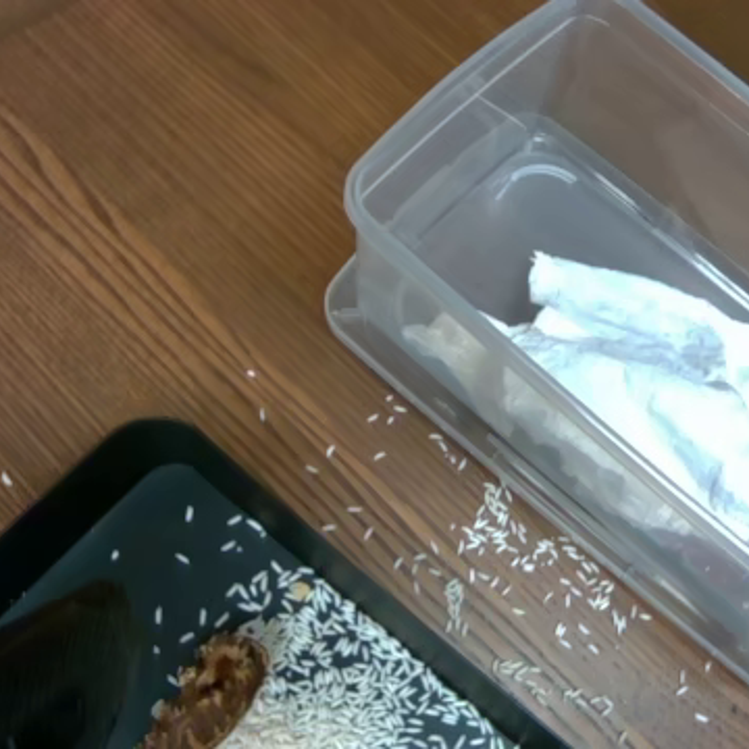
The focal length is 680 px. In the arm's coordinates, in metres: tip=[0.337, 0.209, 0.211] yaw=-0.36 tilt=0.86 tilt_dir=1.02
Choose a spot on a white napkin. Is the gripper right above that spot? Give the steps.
White napkin: at (689, 396)
Going straight down, the gripper lands at: (348, 635)
Offset right in the picture ≈ 0.137 m
Offset up in the picture ≈ 0.099 m
Picture right, in the arm's axes = (cos(yaw), sin(yaw)) = (cos(-0.36), sin(-0.36)) = (0.936, -0.352)
Picture up, in the arm's axes = (-sin(yaw), cos(yaw)) = (0.352, 0.936)
Move = offset right × picture right + offset up × picture up = 0.137 × (0.936, -0.352) + 0.099 × (0.352, 0.936) = (0.163, 0.044) m
New position = tip + move = (0.337, 0.209) + (0.163, 0.044) = (0.500, 0.253) m
Distance to move = √(0.163² + 0.044²) = 0.169 m
Lined up (within 0.02 m)? 0.169 ≥ 0.02, so no
